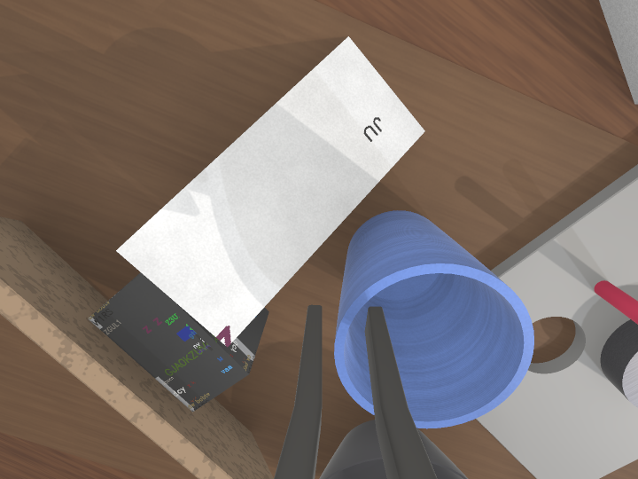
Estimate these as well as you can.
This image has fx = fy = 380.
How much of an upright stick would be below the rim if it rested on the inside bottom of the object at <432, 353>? 0.069 meters
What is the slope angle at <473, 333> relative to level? 86°
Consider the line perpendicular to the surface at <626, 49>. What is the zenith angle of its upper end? 90°
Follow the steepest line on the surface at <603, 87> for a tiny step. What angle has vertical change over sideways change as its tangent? 0°
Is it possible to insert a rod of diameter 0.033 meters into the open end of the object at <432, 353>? yes
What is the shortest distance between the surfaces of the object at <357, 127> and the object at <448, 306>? 0.012 meters
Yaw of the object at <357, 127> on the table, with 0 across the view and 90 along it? 43°
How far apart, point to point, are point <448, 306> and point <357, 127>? 0.084 meters
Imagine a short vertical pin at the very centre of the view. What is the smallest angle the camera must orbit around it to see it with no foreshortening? 70°
